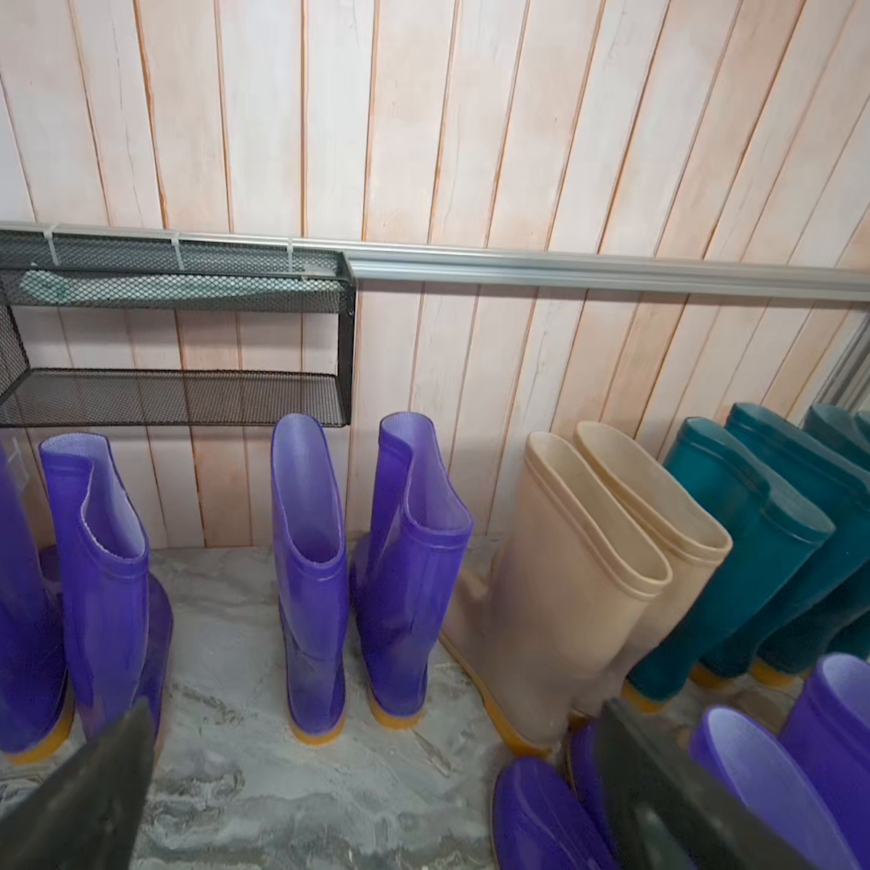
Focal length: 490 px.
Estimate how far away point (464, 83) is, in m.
0.467
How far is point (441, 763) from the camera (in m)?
0.466
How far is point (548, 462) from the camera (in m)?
0.410
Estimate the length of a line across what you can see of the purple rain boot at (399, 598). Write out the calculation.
Real size: about 27.6 cm
Edges: (375, 716), (435, 434)
Size in pixels = sqrt((435 - 375)^2 + (716 - 434)^2) = 288 px
